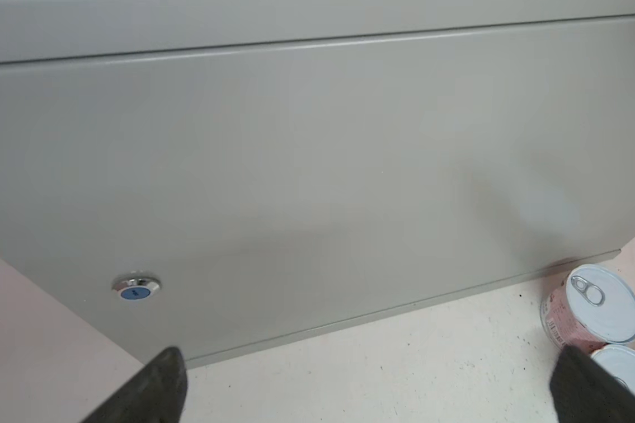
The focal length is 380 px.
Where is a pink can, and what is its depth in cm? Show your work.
Pixel: (591, 313)
Edges: (560, 347), (625, 282)
Apparent span = sqrt((625 - 560)^2 + (347 - 282)^2) = 92 px
Real span: about 9.1 cm
Distance from the camera = focal length * real span / apparent span = 380 * 9.1 / 92 = 37.6 cm
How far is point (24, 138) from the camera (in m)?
0.139
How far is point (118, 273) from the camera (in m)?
0.219
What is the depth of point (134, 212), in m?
0.184
